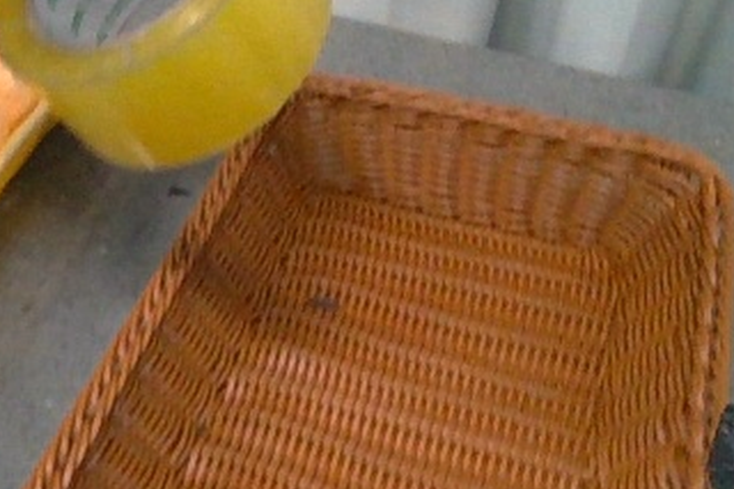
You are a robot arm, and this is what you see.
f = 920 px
Input: Would the hand remain short of the wide yellowish translucent tape roll located at (166, 30) following a 10 in forward move along its axis? Answer yes or no.
Output: No.
Input: Compute the lateral displacement of the wide yellowish translucent tape roll located at (166, 30) from the center of the fingertips.
Output: 1.3 in to the left.
